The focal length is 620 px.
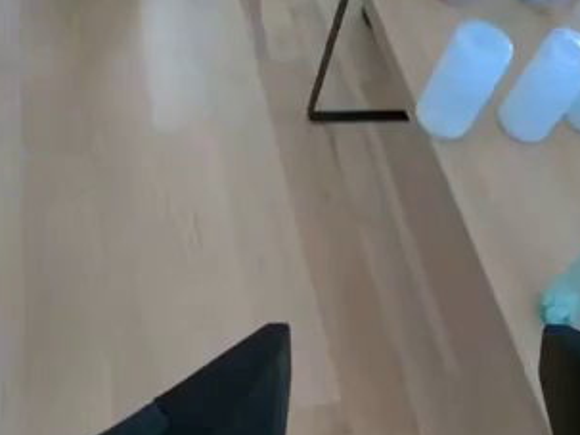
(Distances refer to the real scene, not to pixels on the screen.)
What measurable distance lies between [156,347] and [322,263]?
0.135m

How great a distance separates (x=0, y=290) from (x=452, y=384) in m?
0.306

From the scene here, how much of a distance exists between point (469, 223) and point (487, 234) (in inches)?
0.43

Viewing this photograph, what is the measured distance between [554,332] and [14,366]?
0.358m

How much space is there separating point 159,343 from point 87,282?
64 mm

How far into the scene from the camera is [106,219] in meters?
0.451

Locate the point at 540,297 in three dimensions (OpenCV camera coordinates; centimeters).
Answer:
(12.7, 4.1, 30.1)

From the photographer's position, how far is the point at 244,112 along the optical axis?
537 millimetres

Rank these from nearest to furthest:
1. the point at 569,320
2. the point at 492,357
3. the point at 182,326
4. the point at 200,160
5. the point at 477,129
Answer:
1. the point at 569,320
2. the point at 477,129
3. the point at 182,326
4. the point at 492,357
5. the point at 200,160

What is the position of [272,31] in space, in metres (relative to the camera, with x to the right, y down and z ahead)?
(-0.014, -0.177, 0.604)

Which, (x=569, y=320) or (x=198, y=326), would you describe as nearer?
(x=569, y=320)

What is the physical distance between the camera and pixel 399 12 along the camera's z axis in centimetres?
41.4

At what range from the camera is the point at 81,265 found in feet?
1.402

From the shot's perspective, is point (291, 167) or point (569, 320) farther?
point (291, 167)

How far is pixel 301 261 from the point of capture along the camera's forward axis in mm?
463

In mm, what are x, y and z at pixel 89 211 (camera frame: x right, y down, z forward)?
(-139, -4, 453)

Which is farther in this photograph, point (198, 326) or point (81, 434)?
point (198, 326)

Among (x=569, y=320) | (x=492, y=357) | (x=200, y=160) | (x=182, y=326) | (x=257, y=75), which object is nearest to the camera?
(x=569, y=320)

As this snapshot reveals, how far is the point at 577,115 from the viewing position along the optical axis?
14.88 inches

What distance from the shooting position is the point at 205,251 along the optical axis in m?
0.452

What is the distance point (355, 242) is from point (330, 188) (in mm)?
53

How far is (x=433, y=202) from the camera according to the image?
0.521m

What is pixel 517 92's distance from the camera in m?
0.347
